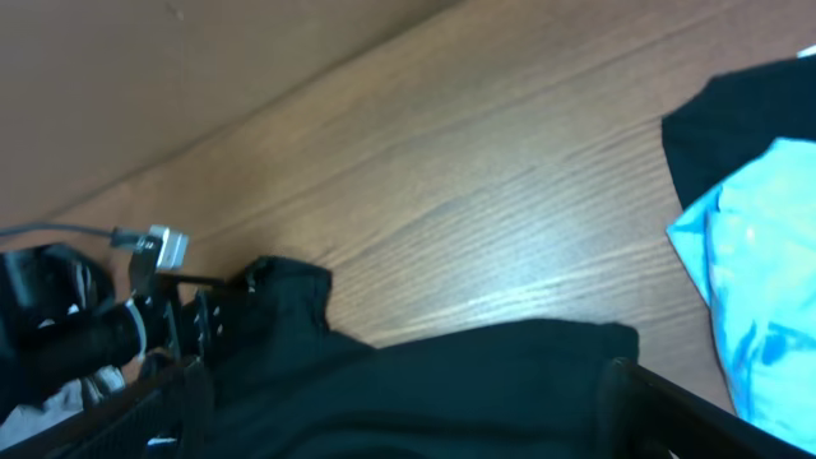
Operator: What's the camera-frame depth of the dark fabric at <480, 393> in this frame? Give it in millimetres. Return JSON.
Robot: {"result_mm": 430}
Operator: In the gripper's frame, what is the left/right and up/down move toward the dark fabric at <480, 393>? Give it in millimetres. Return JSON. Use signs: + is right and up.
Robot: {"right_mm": 77, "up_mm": -265}
